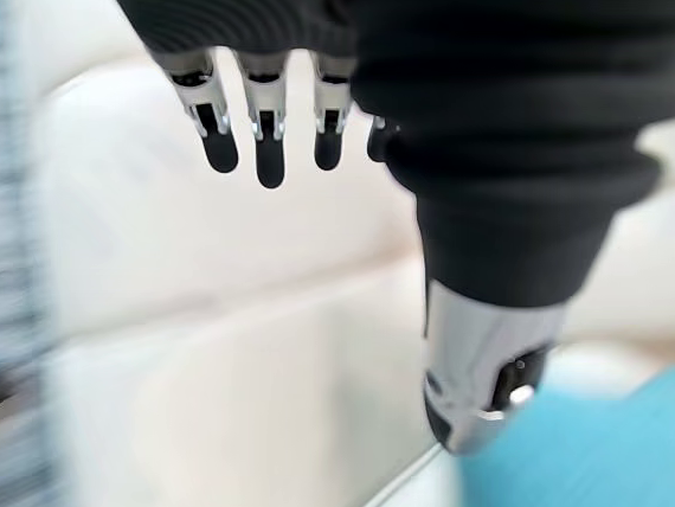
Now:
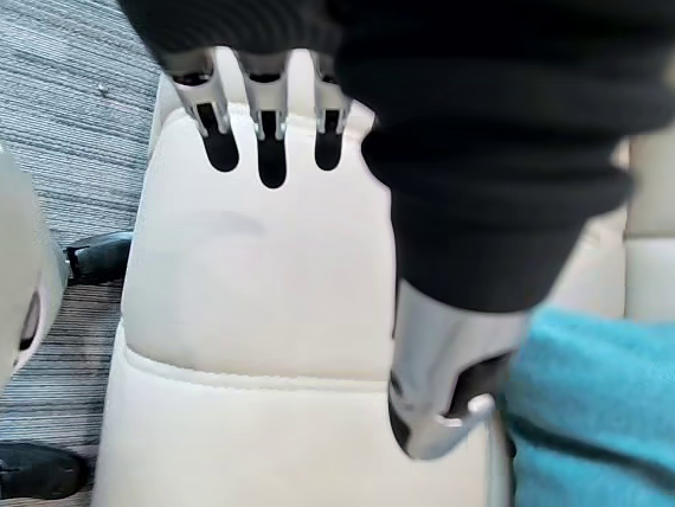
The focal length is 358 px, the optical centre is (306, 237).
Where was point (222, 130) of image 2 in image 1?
on the gripper
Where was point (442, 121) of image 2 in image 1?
on the gripper
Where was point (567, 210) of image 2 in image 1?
on the gripper
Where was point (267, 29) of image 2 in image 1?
on the gripper
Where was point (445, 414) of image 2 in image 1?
on the gripper
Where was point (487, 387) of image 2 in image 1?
on the gripper
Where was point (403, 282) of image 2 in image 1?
on the gripper
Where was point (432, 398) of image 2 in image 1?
on the gripper
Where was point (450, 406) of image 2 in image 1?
on the gripper
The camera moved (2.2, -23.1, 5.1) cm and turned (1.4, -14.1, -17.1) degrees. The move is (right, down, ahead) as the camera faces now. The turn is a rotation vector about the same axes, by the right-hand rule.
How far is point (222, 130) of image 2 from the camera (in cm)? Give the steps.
In image 1: it moves with the camera, so can't triangulate
Depth by eye ≈ 14.7 cm
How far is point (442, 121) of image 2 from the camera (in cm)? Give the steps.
In image 1: it moves with the camera, so can't triangulate
Depth by eye ≈ 5.6 cm
